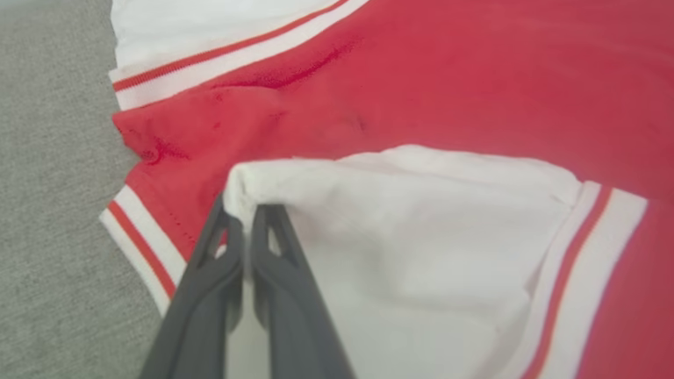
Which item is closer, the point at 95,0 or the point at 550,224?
the point at 550,224

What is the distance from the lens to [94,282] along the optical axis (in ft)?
0.44

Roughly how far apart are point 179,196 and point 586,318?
0.447ft

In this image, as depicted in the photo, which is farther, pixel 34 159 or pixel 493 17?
pixel 493 17

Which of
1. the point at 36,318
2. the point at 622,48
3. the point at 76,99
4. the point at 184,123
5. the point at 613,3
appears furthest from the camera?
the point at 613,3

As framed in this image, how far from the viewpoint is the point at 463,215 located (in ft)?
0.49

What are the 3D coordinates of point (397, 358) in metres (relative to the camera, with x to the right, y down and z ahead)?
(0.017, 0.049, 0.130)

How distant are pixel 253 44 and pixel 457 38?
0.10 metres

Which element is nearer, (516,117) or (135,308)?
(135,308)

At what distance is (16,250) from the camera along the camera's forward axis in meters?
0.14

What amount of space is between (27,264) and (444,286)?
0.14 meters

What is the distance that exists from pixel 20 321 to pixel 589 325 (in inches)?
6.98

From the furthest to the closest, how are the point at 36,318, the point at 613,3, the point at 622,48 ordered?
the point at 613,3
the point at 622,48
the point at 36,318

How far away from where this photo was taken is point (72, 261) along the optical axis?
0.452ft

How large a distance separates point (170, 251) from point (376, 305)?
0.07 metres

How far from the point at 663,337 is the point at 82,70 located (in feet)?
0.82

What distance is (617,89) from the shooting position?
20.9 centimetres

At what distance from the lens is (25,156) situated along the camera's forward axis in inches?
6.28

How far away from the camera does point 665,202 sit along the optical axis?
17.3 centimetres

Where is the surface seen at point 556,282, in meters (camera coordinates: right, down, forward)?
(0.069, 0.029, 0.148)

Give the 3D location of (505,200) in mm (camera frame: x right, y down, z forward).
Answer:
(55, 3, 153)

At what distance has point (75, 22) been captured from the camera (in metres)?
0.22

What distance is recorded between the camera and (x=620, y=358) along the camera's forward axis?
0.14 meters
